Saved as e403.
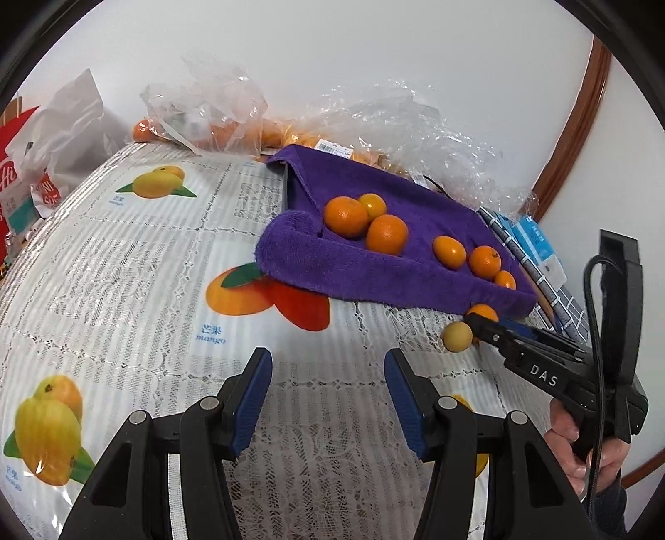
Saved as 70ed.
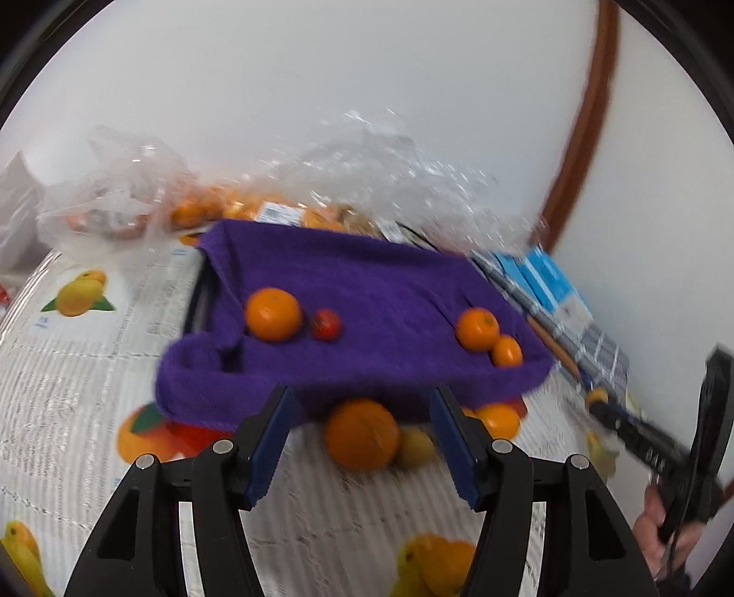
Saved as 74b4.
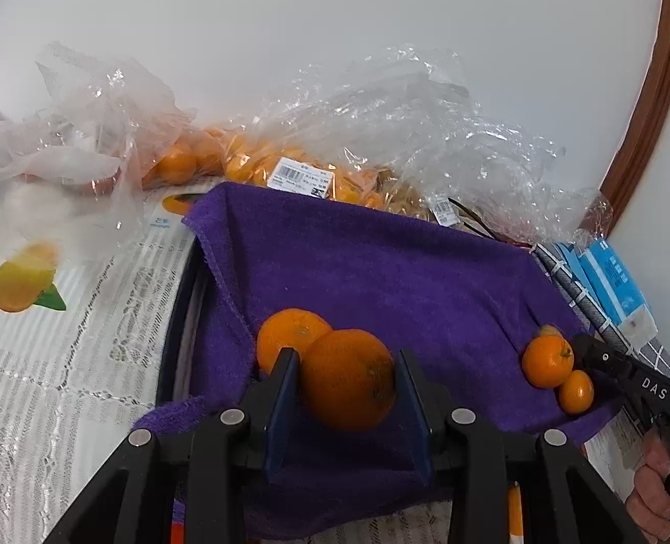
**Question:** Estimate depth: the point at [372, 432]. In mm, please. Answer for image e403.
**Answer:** 122 millimetres

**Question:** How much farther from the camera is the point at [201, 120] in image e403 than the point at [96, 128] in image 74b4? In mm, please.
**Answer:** 79 millimetres

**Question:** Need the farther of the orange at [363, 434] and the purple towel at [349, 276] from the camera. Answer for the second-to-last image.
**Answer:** the purple towel

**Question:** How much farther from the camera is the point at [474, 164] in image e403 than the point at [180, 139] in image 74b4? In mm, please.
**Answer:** 187 millimetres

